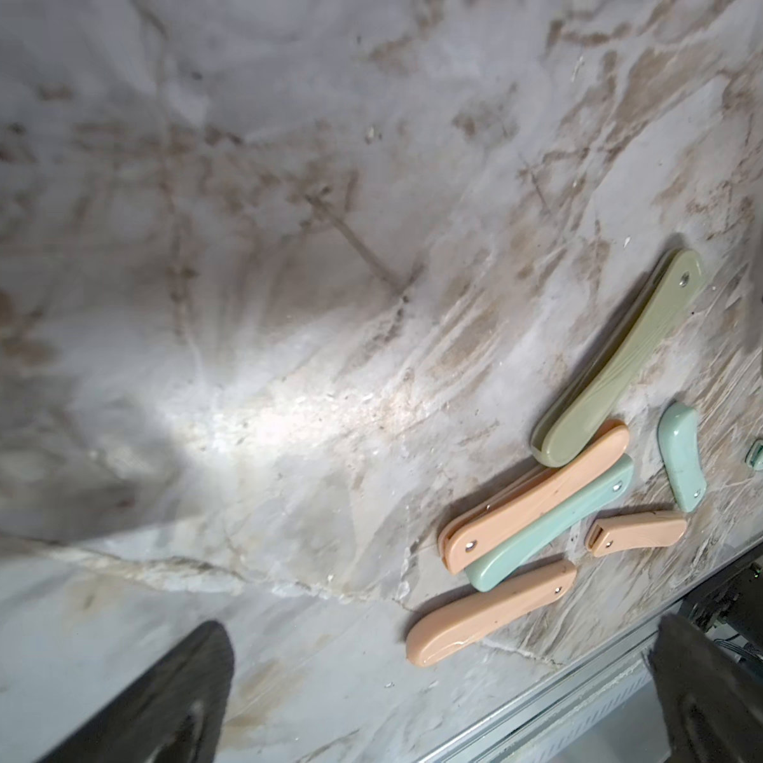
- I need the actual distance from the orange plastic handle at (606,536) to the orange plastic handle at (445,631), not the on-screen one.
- From the orange plastic handle at (606,536) to the orange plastic handle at (445,631) it is 10.2 cm.
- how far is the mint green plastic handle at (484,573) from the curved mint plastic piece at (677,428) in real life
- Between the curved mint plastic piece at (677,428) and the mint green plastic handle at (484,573), the distance is 12.3 cm.
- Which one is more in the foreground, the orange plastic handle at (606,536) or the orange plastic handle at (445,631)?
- Of the two, the orange plastic handle at (606,536) and the orange plastic handle at (445,631), the one nearest the camera is the orange plastic handle at (445,631).
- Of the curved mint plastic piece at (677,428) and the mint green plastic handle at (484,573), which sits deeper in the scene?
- As for the curved mint plastic piece at (677,428) and the mint green plastic handle at (484,573), the farther away is the curved mint plastic piece.
